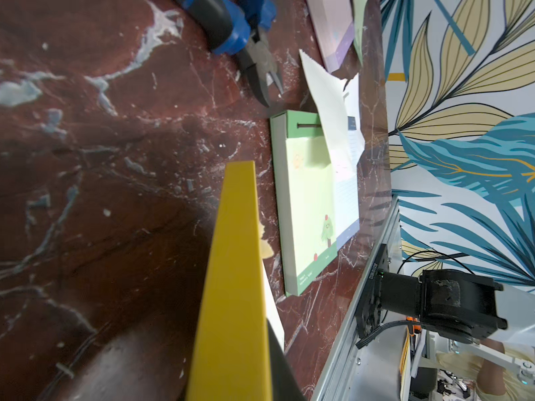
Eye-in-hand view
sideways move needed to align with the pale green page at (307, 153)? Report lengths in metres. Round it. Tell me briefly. Probably 0.06 m to the right.
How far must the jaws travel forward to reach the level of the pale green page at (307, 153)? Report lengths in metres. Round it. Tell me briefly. Roughly 0.13 m.
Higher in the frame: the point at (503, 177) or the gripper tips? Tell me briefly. The point at (503, 177) is higher in the frame.
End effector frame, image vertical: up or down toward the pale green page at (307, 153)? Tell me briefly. Up, as the camera sees it.
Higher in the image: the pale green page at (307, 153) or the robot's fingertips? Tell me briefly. The pale green page at (307, 153) is higher in the image.
